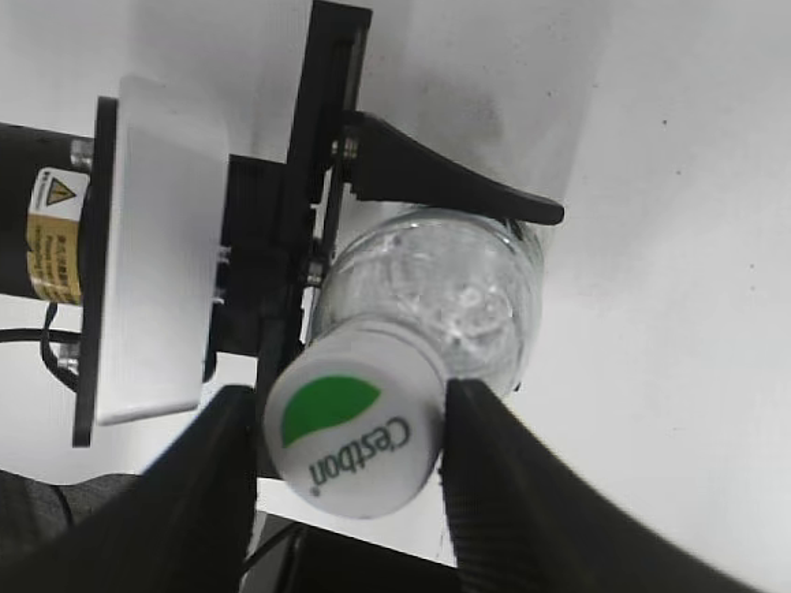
Q: Measure how far the cap at x=354, y=424 is from the gripper's fingertips. In cm, please.
A: 0.2 centimetres
